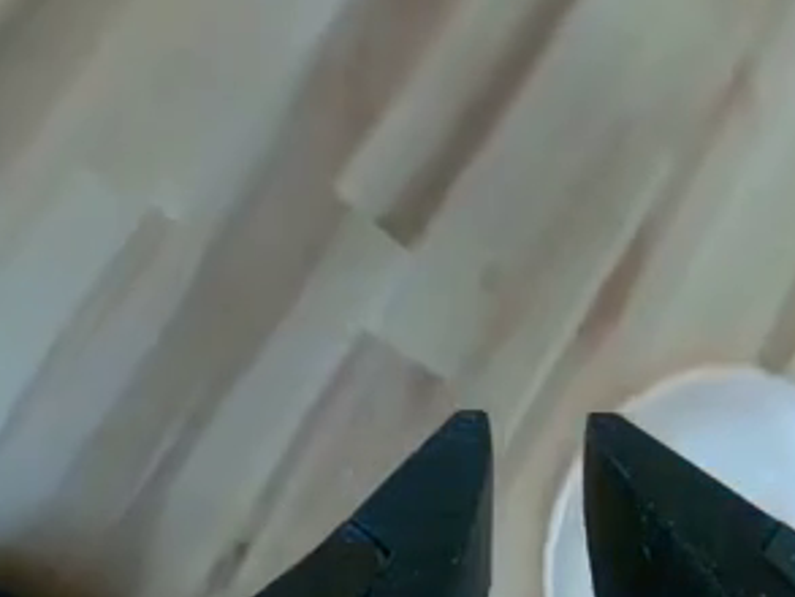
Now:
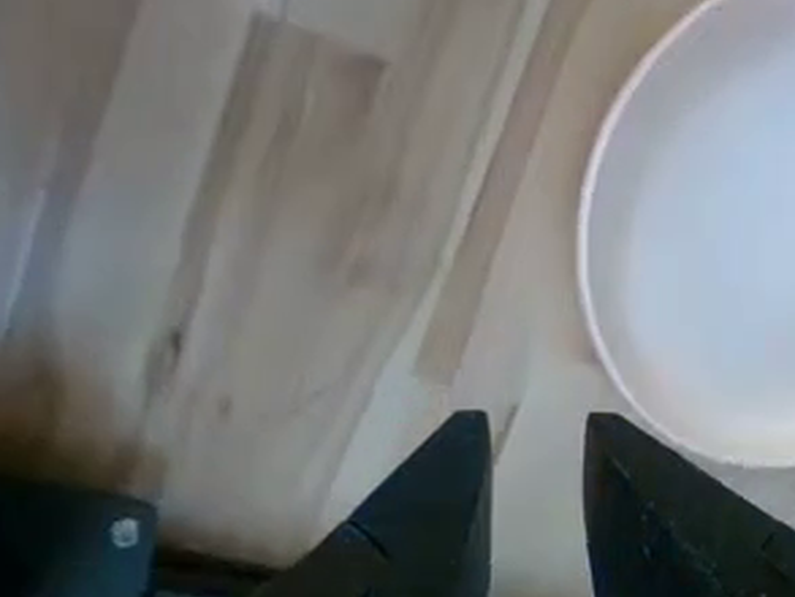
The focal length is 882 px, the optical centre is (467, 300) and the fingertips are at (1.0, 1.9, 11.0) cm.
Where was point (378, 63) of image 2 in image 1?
[436, 379]
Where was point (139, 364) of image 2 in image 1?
[207, 568]
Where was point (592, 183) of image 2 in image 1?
[564, 501]
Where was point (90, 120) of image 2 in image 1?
[228, 382]
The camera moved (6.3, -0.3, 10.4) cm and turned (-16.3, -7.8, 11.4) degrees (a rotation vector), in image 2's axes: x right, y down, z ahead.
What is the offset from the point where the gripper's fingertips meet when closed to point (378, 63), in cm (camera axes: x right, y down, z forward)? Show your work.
Same point in image 1: (436, 379)
Lens distortion: small
Without the rotation = (436, 379) rotated by (16.3, 7.8, -11.4) degrees = (548, 119)
Shift in x = 548 − 378 = 170 px
Pixels from centre = 548 − 467 = 81 px
Depth = (focal length × move right − pixels from centre × move ahead) ÷ shift = (882 × 6.3 − 81 × 10.4) ÷ 170 = (5556.6 − 842.4) ÷ 170 = 4714.2 ÷ 170 = 27.7 cm
Right of the camera = (x − centre x) × depth ÷ focal length = (378 − 467) × 27.7 ÷ 882 = -2.8 cm
Down from the camera = (y − centre y) × depth ÷ focal length = (63 − 300) × 27.7 ÷ 882 = -7.4 cm
From the fingertips = (right, down, depth) − fingertips = (-2.8, -7.4, 27.7) − (1.0, 1.9, 11.0) = (-3.8, -9.3, 16.7) cm
Would closing now pinch that exact spot? no
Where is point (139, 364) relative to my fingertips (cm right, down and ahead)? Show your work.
Same point in image 1: (207, 568)
Lens distortion: small
Without the rotation = (207, 568) rotated by (16.3, 7.8, -11.4) degrees = (372, 338)
Shift in x = 372 − 139 = 233 px
Pixels from centre = 372 − 467 = -95 px
Depth = (focal length × move right − pixels from centre × move ahead) ÷ shift = (882 × 6.3 − (-95) × 10.4) ÷ 233 = (5556.6 − (-988)) ÷ 233 = 6544.6 ÷ 233 = 28.1 cm
Right of the camera = (x − centre x) × depth ÷ focal length = (139 − 467) × 28.1 ÷ 882 = -10.4 cm
Down from the camera = (y − centre y) × depth ÷ focal length = (364 − 300) × 28.1 ÷ 882 = 2.0 cm
From the fingertips = (right, down, depth) − fingertips = (-10.4, 2.0, 28.1) − (1.0, 1.9, 11.0) = (-11.4, 0.1, 17.1) cm
Would closing now pinch that exact spot? no
